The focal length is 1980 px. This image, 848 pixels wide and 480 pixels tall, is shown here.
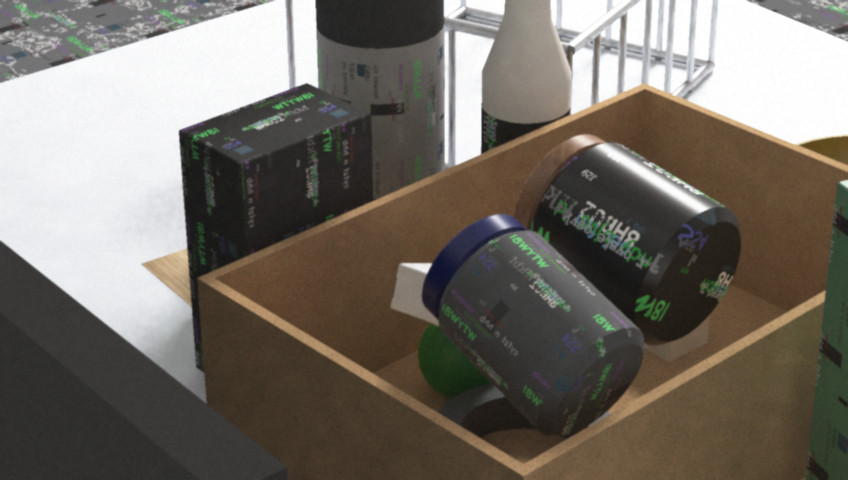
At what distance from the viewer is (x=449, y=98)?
4.775 feet

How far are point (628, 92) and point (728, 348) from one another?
321 millimetres

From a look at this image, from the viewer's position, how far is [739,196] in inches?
51.59

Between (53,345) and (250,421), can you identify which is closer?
(53,345)

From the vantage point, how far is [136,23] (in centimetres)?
397.9

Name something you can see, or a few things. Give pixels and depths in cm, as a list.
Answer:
- jar (633, 233): 109.3 cm

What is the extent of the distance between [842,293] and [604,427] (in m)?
0.147

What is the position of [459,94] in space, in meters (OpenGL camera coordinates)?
(0.029, 0.119, -1.616)

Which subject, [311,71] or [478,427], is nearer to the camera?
[478,427]

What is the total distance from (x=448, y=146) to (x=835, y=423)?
0.490 meters

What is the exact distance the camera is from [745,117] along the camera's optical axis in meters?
1.575

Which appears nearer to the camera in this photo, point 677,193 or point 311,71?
point 677,193

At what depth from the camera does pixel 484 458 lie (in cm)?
97.8

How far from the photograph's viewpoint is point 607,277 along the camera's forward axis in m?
1.102

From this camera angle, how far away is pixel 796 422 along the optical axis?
1127mm

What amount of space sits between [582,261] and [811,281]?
240 mm

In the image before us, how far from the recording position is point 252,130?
3.863 feet

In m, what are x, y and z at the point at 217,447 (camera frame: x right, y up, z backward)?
(-0.053, -0.053, -0.506)
